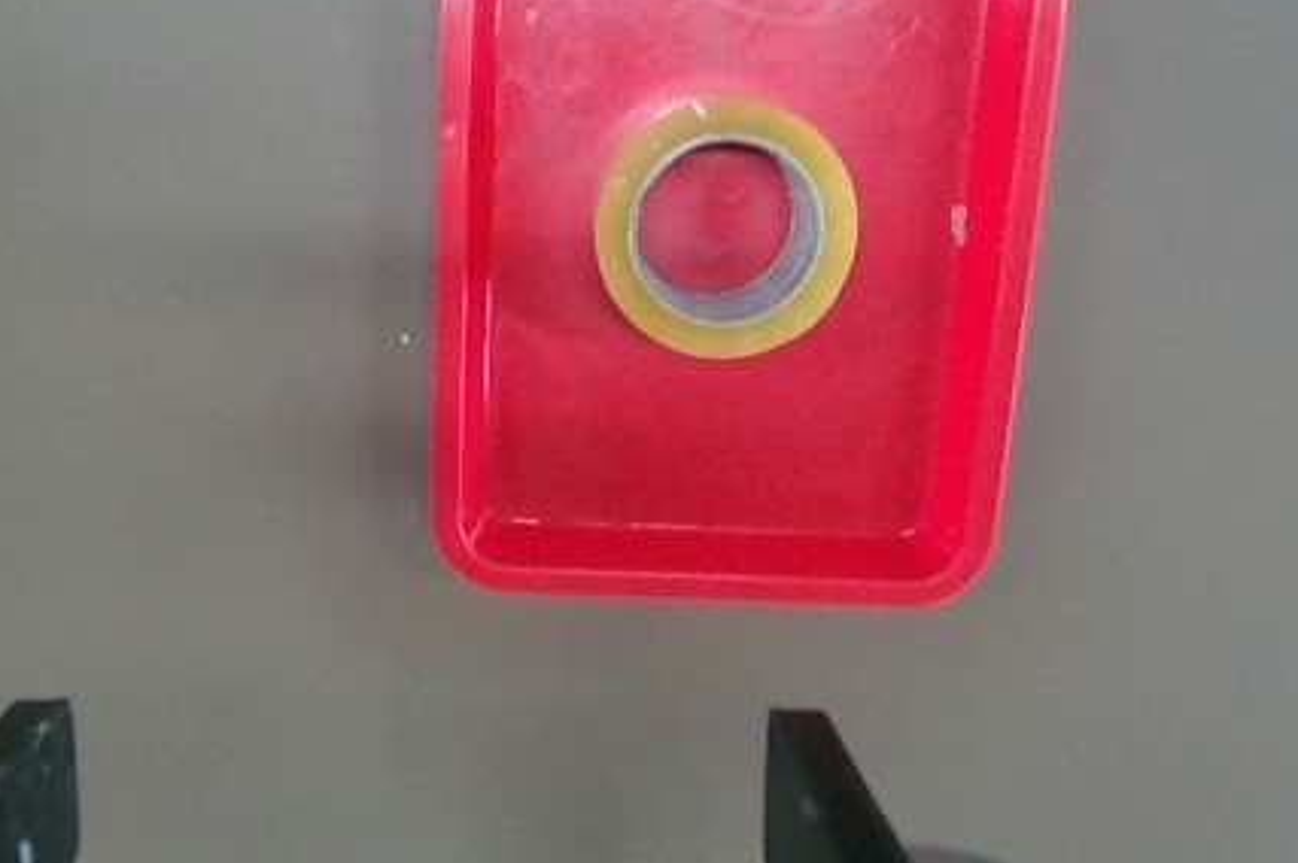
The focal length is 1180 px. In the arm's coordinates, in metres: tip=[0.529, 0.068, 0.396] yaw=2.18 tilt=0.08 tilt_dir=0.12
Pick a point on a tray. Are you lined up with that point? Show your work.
Tray: at (548, 457)
Spot straight below the gripper: (509, 278)
Offset right in the picture: about 0.018 m
Offset up in the picture: about -0.089 m
Picture right, in the arm's axes = (cos(yaw), sin(yaw)) = (cos(2.18), sin(2.18)) = (-0.572, 0.820)
Picture up, in the arm's axes = (-sin(yaw), cos(yaw)) = (-0.820, -0.572)
Move = offset right * picture right + offset up * picture up = 0.018 * (-0.572, 0.820) + (-0.089) * (-0.820, -0.572) = (0.063, 0.066) m
New position = tip + move = (0.529, 0.068) + (0.063, 0.066) = (0.592, 0.134) m
Distance to move = sqrt(0.063^2 + 0.066^2) = 0.091 m
Lined up (within 0.02 m)? 0.091 >= 0.02, so no
